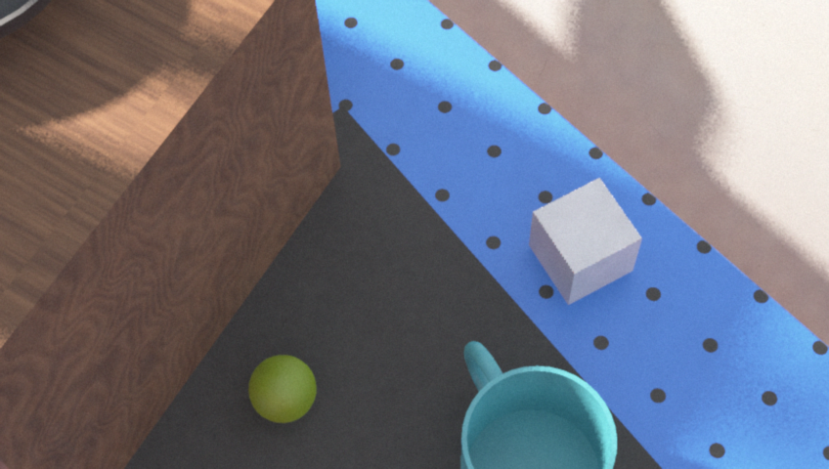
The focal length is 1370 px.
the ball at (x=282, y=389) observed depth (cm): 85
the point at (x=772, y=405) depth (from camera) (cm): 88
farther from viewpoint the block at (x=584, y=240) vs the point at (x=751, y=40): point at (x=751, y=40)
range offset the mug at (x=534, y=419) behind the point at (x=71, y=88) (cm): 16
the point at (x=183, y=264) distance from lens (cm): 80
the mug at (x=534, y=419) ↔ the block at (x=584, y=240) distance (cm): 12
